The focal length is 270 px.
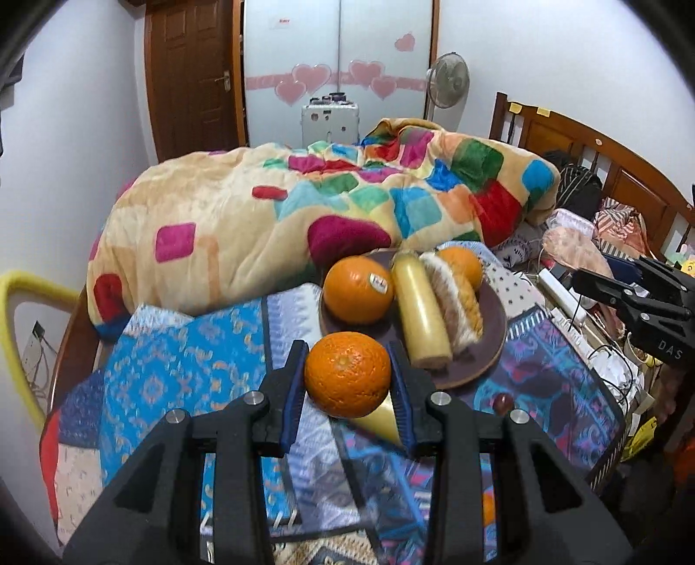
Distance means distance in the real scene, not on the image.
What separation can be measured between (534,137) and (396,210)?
1.229m

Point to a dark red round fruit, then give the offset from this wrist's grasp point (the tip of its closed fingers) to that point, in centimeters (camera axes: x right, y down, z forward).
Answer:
[504, 403], offset (13.3, 7.1, 5.2)

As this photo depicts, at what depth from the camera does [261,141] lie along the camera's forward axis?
1.696 meters

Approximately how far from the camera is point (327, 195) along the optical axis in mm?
571

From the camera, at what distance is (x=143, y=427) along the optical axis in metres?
0.163

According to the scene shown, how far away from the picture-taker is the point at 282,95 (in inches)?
59.88

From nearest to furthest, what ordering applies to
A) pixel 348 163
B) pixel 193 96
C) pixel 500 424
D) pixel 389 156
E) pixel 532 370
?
pixel 500 424 < pixel 532 370 < pixel 348 163 < pixel 389 156 < pixel 193 96

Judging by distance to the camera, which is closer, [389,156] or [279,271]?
[279,271]

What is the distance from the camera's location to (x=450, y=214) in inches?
21.57

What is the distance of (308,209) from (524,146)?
4.690ft

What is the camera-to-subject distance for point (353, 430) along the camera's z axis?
0.184 meters

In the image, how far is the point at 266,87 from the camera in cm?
144.6

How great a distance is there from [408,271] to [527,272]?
1.993 feet

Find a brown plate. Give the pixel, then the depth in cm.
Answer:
(494, 334), 23.1 cm

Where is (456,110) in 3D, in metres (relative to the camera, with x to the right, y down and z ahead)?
(0.797, -1.254, 1.568)

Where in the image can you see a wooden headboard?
(612, 175)

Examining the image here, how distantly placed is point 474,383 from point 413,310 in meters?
0.089

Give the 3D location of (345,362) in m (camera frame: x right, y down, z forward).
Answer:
(-0.001, 0.030, 0.095)

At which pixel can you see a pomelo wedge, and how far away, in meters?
(454,299), 0.216 meters

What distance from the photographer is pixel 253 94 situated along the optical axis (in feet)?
4.757

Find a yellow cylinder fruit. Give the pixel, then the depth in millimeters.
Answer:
[422,317], 214 millimeters

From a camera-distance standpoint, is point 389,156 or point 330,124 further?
point 330,124

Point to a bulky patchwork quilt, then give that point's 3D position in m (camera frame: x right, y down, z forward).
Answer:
(283,217), at (-0.114, -0.110, 0.453)
